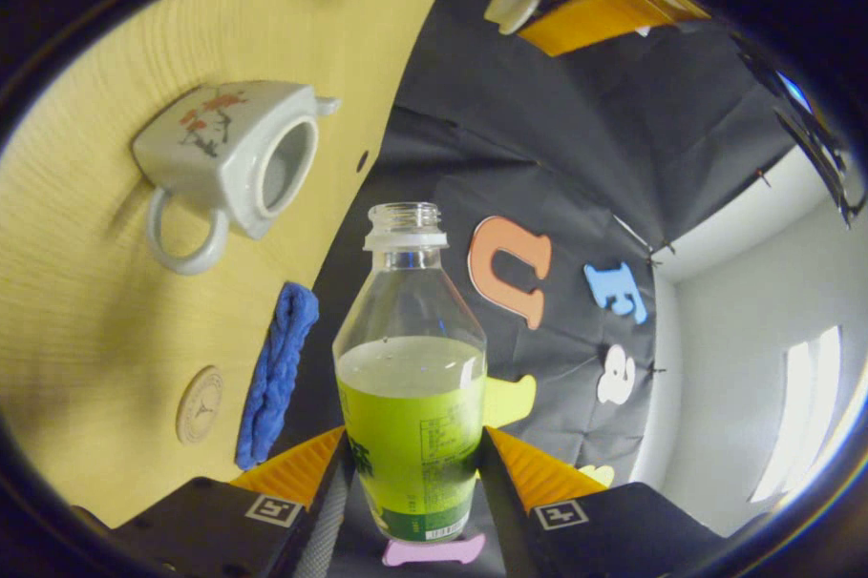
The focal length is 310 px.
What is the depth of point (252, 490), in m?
0.072
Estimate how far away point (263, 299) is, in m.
0.336
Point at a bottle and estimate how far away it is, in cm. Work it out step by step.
Location: (410, 339)
Endpoints: (336, 372), (484, 372)
Apparent size = 484 - 336 = 148 px
Actual size ≈ 5.5 cm
Distance = focal length · actual size / apparent size = 310 · 5.5 / 148 = 11.5 cm
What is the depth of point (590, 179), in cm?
99.6
